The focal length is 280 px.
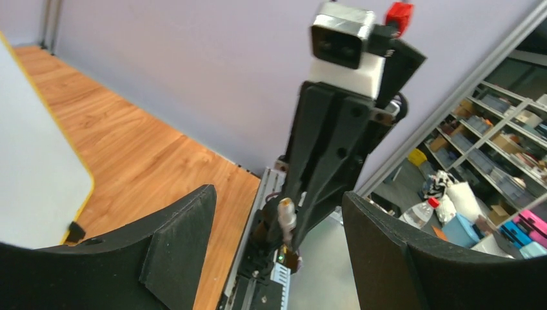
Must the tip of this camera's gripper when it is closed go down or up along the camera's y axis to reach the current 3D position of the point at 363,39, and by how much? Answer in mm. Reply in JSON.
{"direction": "up", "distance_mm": 99}

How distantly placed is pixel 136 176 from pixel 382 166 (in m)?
0.641

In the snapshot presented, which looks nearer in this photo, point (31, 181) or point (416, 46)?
point (31, 181)

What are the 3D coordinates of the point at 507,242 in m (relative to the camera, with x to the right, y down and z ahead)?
(2.581, 0.950, 3.092)

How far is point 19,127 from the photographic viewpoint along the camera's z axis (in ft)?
1.137

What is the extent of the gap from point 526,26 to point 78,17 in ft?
3.589

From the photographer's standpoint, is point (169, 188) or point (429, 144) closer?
point (169, 188)

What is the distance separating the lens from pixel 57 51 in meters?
0.802

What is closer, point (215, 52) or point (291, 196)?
point (291, 196)

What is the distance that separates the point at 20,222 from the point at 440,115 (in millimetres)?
840

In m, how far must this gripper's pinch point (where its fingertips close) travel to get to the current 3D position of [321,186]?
0.065

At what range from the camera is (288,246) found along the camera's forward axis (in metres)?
0.198

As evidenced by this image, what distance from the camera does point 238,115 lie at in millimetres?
830

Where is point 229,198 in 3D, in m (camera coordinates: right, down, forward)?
(-0.121, 0.101, 0.694)

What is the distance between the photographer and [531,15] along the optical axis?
585mm

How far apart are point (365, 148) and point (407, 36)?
0.544 meters

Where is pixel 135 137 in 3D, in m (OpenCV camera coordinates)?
(-0.349, -0.049, 0.673)

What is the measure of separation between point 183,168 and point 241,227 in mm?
203

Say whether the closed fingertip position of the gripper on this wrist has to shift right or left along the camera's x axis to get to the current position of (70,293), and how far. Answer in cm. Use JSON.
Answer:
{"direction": "left", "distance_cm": 3.8}

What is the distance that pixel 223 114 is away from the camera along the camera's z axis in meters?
0.833

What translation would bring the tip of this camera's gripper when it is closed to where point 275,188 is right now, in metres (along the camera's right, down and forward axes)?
(-0.008, 0.074, 0.689)

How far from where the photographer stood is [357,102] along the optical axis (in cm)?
20.4

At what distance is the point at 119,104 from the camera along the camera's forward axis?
0.732 m

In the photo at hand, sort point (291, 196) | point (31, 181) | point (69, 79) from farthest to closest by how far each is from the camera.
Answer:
point (69, 79), point (31, 181), point (291, 196)

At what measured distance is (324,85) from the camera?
217mm

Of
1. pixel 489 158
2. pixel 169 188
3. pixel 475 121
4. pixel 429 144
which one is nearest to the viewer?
pixel 169 188

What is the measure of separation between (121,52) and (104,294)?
894 mm
